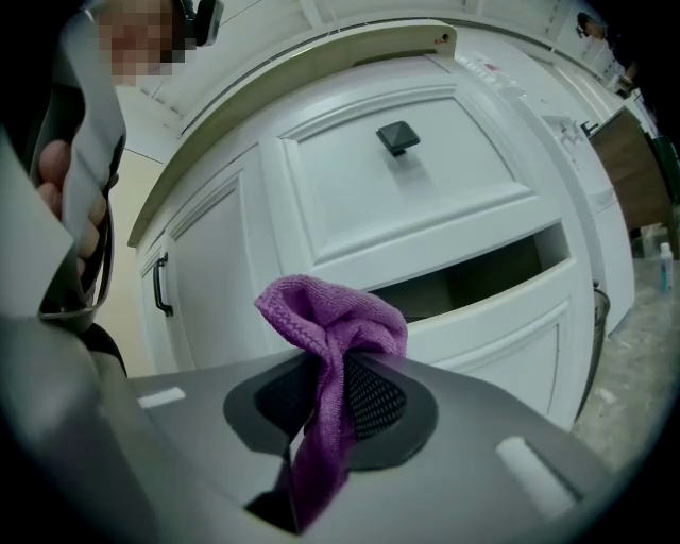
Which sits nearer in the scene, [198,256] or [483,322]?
[483,322]

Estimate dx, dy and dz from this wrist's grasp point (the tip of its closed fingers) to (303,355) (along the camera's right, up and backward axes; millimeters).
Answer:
(-13, 2, 19)

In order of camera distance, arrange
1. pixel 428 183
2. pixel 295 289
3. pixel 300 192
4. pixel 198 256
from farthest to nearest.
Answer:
pixel 198 256 > pixel 300 192 > pixel 428 183 > pixel 295 289

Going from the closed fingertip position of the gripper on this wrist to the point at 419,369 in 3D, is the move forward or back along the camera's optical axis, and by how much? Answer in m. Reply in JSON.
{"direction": "back", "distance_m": 0.041}

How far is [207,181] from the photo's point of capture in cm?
20.2

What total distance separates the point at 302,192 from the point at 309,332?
4.77 inches

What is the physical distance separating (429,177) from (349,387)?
174 millimetres

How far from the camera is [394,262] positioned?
117mm

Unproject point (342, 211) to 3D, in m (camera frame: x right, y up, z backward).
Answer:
(0.005, 0.049, -0.134)

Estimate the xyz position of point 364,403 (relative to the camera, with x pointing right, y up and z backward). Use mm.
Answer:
(16, -77, -75)

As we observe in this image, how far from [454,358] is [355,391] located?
0.265 feet

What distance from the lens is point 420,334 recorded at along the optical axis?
109mm

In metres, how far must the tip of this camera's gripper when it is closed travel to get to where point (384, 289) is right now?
0.061

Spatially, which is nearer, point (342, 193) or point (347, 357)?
point (347, 357)

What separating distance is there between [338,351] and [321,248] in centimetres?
8.1

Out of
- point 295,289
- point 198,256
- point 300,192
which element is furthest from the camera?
point 198,256

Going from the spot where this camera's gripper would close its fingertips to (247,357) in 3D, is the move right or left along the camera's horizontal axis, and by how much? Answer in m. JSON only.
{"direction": "left", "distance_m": 0.105}

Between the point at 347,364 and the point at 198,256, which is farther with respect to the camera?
the point at 198,256

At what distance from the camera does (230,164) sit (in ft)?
0.613

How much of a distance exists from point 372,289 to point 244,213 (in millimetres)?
162

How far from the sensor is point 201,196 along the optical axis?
205mm

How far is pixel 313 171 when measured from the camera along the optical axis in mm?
143

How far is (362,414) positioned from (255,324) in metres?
0.141

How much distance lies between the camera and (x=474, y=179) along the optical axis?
10.5 cm

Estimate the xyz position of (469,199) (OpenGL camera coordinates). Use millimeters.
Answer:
(109, 57, -105)

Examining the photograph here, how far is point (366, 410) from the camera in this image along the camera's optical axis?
0.074 meters

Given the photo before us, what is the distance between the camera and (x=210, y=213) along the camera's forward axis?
0.654ft
